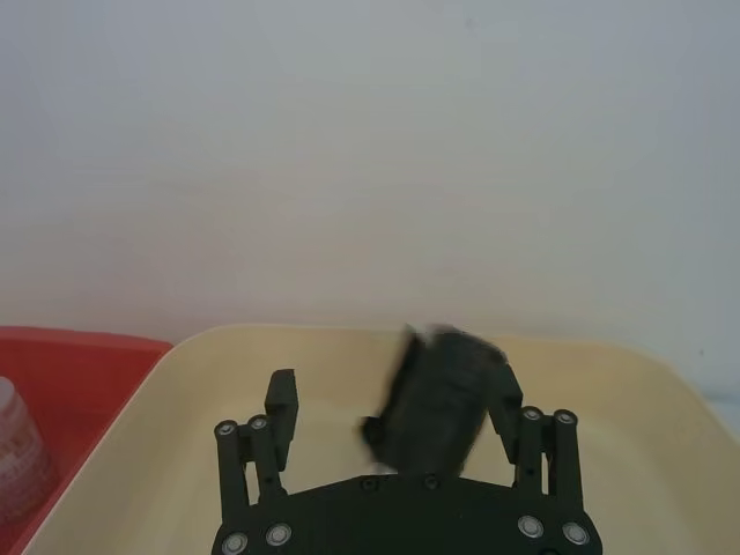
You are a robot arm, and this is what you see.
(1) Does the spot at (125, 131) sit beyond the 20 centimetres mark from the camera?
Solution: yes
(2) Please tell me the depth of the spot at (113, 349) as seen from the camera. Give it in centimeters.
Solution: 33.0 centimetres
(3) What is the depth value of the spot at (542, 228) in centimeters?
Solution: 33.9 centimetres
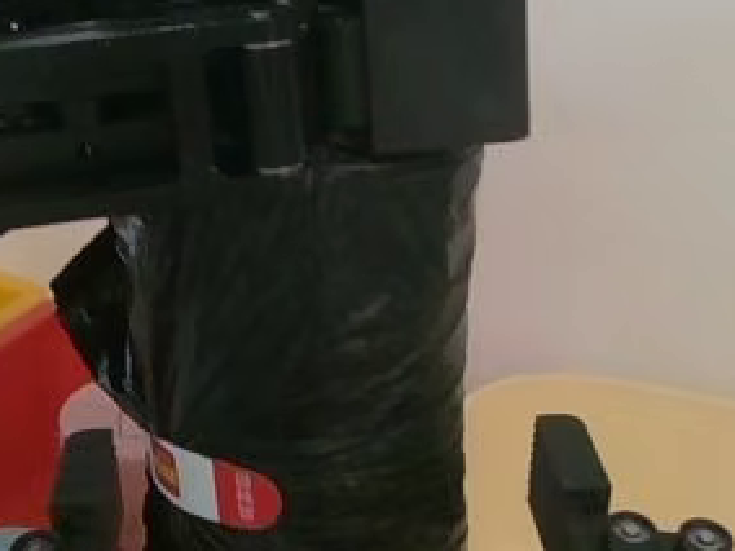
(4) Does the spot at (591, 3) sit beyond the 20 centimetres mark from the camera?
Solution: yes
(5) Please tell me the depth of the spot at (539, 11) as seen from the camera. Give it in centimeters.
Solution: 39.7 centimetres
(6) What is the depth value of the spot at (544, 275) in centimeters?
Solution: 43.8 centimetres
